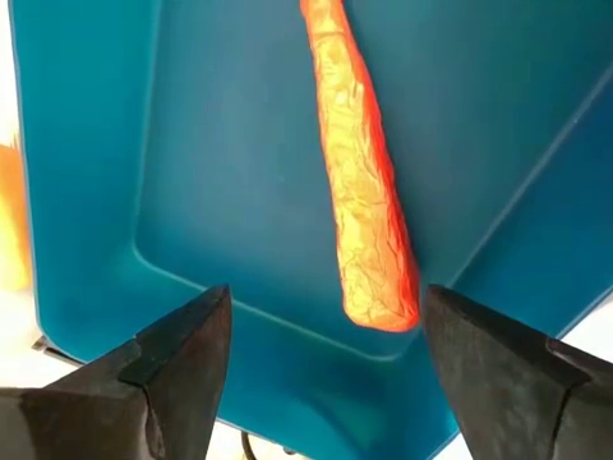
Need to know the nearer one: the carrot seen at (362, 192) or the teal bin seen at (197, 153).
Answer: the carrot
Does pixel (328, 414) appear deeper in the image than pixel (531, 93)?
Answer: yes
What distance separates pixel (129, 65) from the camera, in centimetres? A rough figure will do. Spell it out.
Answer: seventeen centimetres
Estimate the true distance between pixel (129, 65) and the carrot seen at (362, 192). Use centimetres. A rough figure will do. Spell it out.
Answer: eleven centimetres
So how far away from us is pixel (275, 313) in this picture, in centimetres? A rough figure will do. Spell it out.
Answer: twenty-four centimetres
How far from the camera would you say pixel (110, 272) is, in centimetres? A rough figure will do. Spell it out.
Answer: twenty-two centimetres
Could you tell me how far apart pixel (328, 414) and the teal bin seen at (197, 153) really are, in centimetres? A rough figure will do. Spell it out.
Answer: fifteen centimetres
